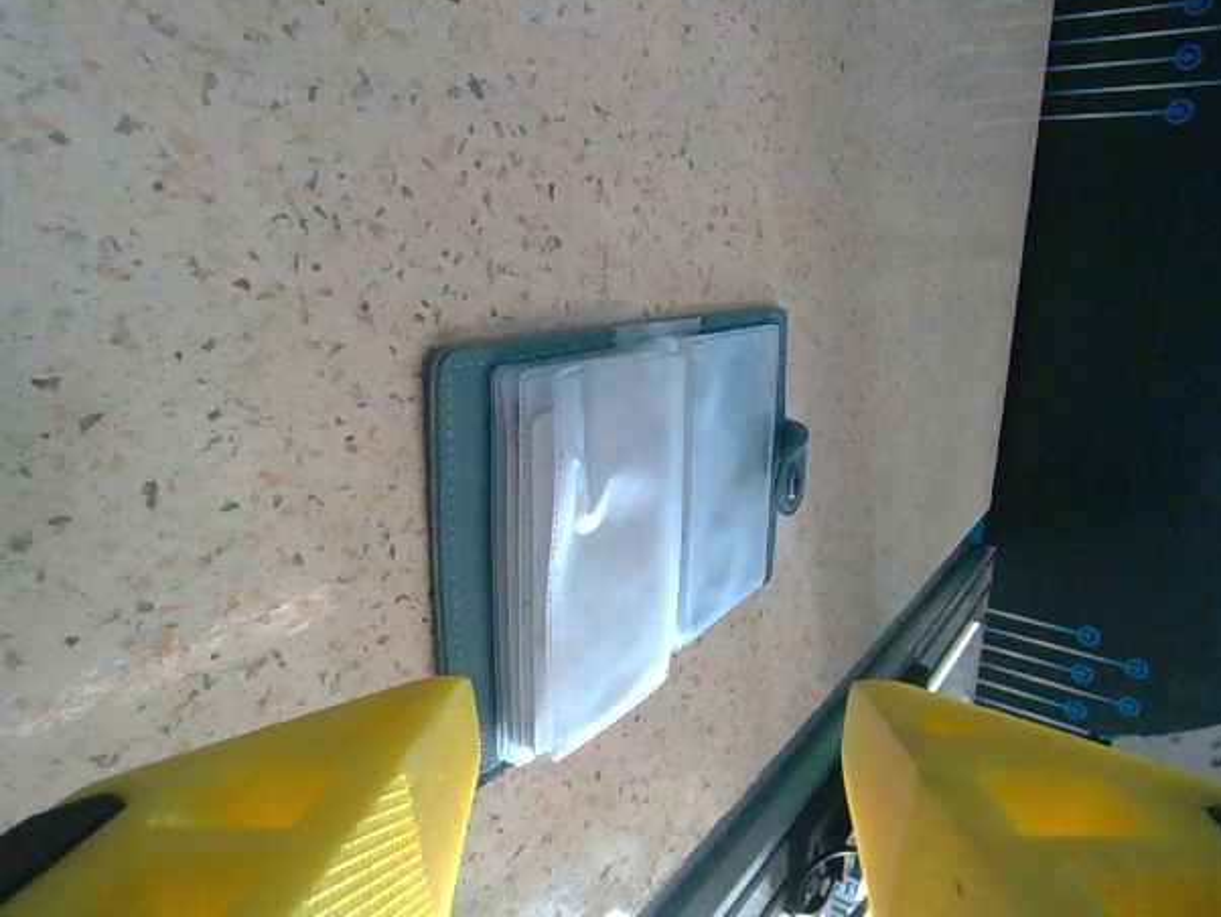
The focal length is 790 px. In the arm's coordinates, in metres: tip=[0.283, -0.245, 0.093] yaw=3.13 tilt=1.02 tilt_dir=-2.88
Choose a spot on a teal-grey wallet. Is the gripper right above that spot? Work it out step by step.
Teal-grey wallet: pixel (463, 532)
Where the gripper would land: (267, 563)
Offset right in the picture ≈ 0.041 m
Offset up in the picture ≈ -0.006 m (measured in the arm's xy plane; from this camera angle, the point appears above the landing spot)
Picture right, in the arm's axes = (cos(yaw), sin(yaw)) = (cos(3.13), sin(3.13)) = (-1.000, 0.012)
Picture up, in the arm's axes = (-sin(yaw), cos(yaw)) = (-0.012, -1.000)
Move = offset right * picture right + offset up * picture up = 0.041 * (-1.000, 0.012) + (-0.006) * (-0.012, -1.000) = (-0.041, 0.006) m
Target = tip + move = (0.283, -0.245) + (-0.041, 0.006) = (0.242, -0.239) m
Length of the move = sqrt((-0.041)^2 + 0.006^2) = 0.041 m
Lined up (within 0.02 m)? 0.041 >= 0.02, so no
